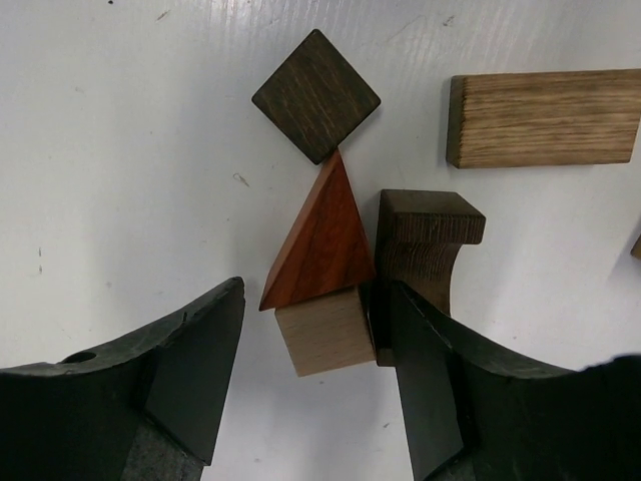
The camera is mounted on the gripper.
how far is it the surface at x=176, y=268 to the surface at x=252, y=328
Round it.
about 4 centimetres
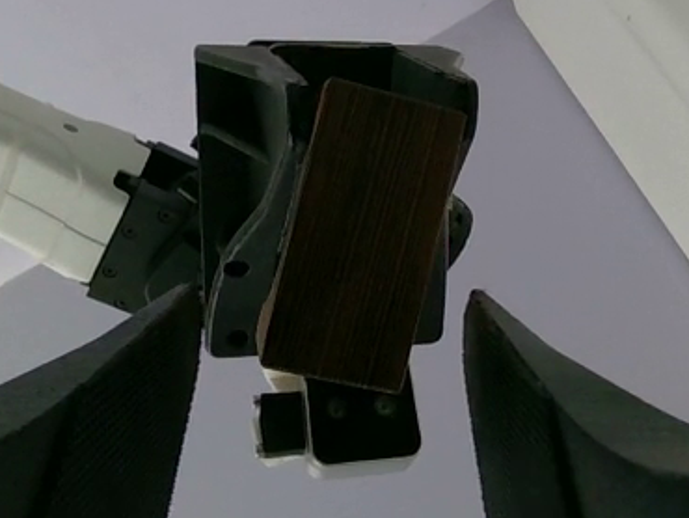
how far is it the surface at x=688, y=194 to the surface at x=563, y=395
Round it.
about 61 centimetres
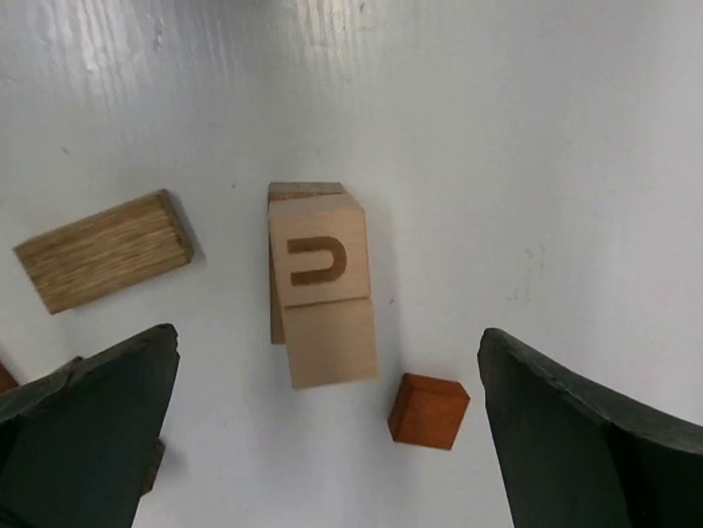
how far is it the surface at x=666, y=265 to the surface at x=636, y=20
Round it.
about 11 centimetres
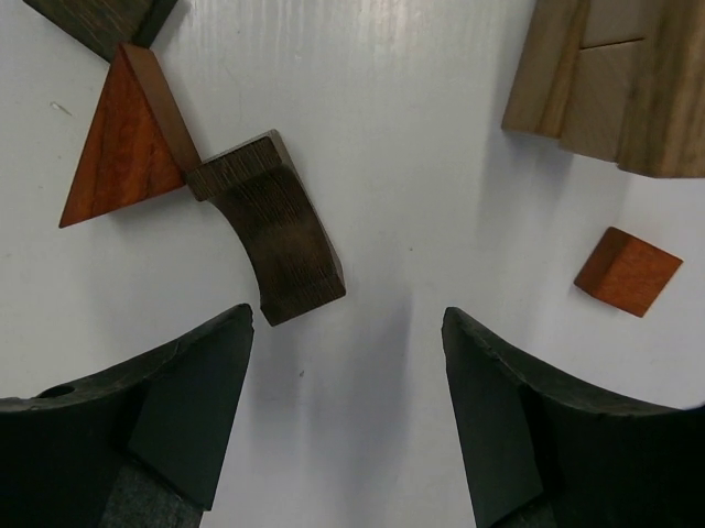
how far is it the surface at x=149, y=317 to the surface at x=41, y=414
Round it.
about 13 centimetres
